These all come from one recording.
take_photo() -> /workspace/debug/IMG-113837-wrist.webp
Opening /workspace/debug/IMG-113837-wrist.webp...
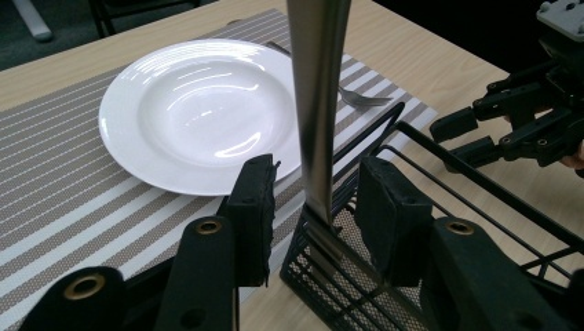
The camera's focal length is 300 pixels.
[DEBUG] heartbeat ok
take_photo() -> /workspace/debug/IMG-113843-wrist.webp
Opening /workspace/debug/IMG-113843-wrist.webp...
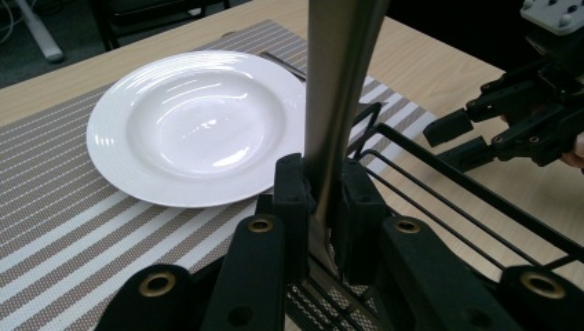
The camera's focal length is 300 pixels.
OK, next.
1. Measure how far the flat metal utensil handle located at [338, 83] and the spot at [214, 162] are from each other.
24.1 cm.
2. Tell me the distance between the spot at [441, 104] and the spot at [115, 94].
37.4 cm.
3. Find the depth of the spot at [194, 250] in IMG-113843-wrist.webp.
24.0 cm.
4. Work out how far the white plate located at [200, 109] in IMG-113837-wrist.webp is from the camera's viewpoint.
31.8 cm.
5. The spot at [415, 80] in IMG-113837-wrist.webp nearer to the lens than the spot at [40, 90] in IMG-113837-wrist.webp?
No.
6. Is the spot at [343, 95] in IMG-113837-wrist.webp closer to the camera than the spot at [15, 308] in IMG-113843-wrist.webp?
No.
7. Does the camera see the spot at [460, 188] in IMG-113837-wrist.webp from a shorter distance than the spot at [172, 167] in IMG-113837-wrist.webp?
No.
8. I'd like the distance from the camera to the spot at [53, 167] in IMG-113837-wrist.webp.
26.8 cm.
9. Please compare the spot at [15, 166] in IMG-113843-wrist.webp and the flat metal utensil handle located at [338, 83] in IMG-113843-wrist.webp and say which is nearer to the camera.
The flat metal utensil handle located at [338, 83] in IMG-113843-wrist.webp.
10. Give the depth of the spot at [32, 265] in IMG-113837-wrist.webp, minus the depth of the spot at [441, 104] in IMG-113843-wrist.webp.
-15.8 cm.
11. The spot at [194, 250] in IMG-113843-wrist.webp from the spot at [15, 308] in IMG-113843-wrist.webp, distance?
12.1 cm.
